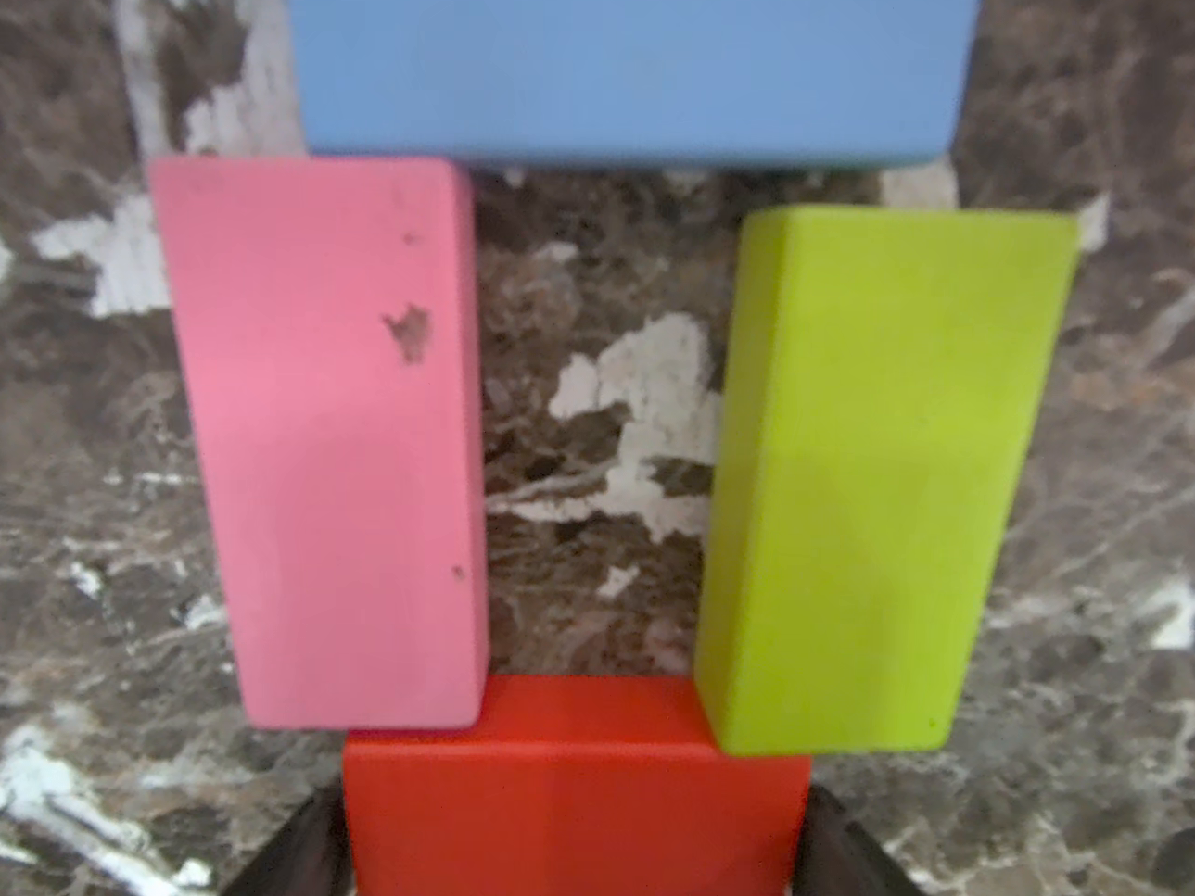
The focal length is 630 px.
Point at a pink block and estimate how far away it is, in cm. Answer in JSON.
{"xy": [327, 441], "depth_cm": 6.6}
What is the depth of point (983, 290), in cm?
6.1
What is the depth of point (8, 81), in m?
0.068
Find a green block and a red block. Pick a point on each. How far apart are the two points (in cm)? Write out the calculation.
Green block: at (877, 469), depth ≈ 6.7 cm
Red block: at (571, 778), depth ≈ 8.2 cm
Offset across the image ≈ 5.0 cm
Depth offset = 8.2 − 6.7 = 1.5 cm
Straight-line distance = √(offset across the image² + depth offset²) = √(5.0² + 1.5²) = 5.2 cm
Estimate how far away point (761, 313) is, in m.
0.066
